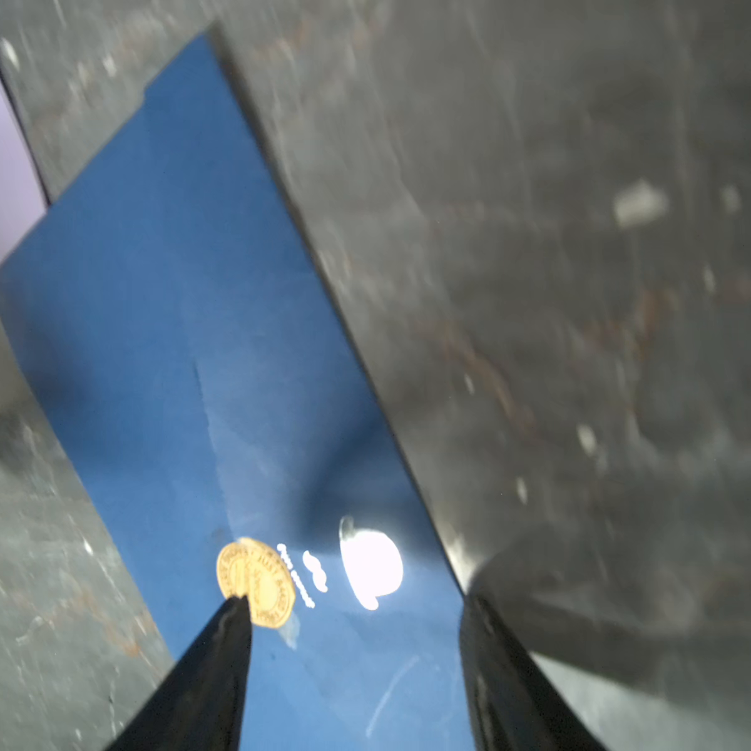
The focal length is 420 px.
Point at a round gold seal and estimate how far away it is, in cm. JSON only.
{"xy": [252, 572], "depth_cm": 11.6}
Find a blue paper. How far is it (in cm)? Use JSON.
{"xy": [185, 355], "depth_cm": 10.4}
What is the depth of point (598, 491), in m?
0.078
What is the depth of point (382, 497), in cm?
9.5
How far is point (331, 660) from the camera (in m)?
0.114
